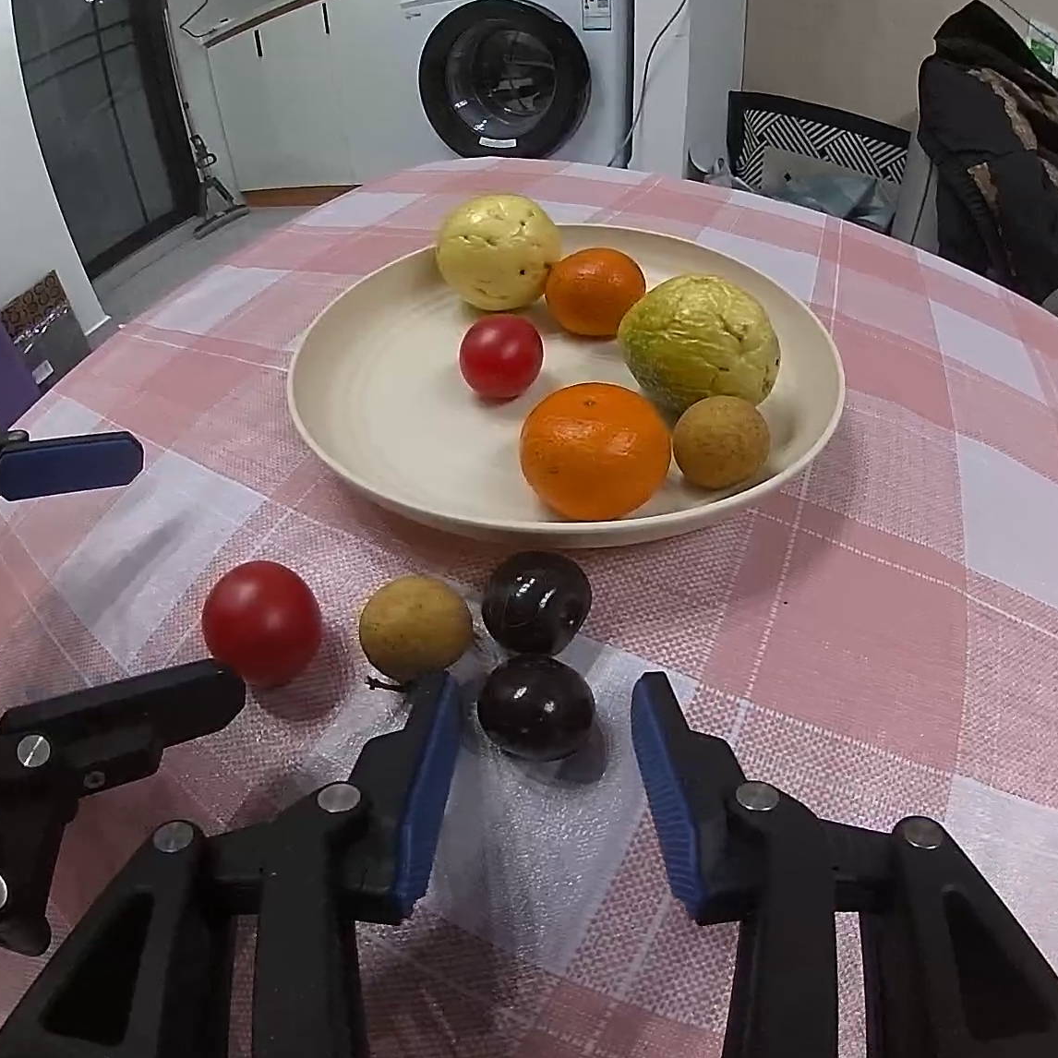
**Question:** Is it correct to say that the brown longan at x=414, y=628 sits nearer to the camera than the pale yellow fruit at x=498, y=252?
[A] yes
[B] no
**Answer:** [A]

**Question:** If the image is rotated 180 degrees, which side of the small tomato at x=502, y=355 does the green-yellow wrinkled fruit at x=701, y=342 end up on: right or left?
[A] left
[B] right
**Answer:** [A]

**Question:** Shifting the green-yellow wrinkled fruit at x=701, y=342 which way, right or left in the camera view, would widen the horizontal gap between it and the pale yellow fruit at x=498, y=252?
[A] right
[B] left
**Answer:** [A]

